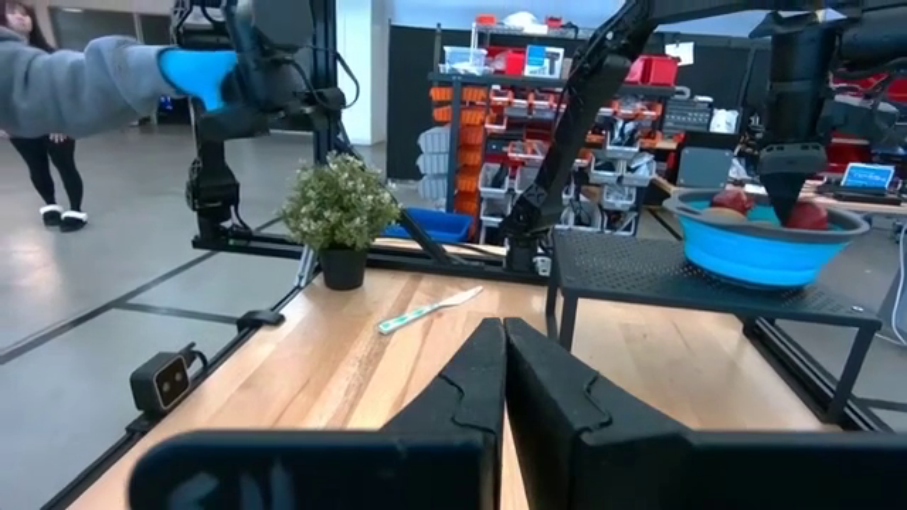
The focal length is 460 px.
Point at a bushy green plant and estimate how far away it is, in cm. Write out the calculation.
Position in the image: (342, 207)
Edges: (292, 184), (385, 227)
Size in pixels = sqrt((385 - 292)^2 + (227 - 184)^2) = 102 px
Real size: about 15.2 cm
Distance from the camera = focal length * real size / size in pixels = 460 * 15.2 / 102 = 68.5 cm
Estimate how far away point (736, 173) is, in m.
2.398
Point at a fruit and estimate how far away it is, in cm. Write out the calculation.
Position in the image: (808, 218)
Edges: (792, 214), (827, 216)
Size in pixels = sqrt((827 - 792)^2 + (216 - 214)^2) = 35 px
Real size: about 4.0 cm
Distance from the camera = focal length * real size / size in pixels = 460 * 4.0 / 35 = 52.6 cm
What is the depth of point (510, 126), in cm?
252.7
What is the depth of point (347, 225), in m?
0.672
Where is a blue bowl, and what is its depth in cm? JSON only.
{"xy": [760, 254], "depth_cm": 48.6}
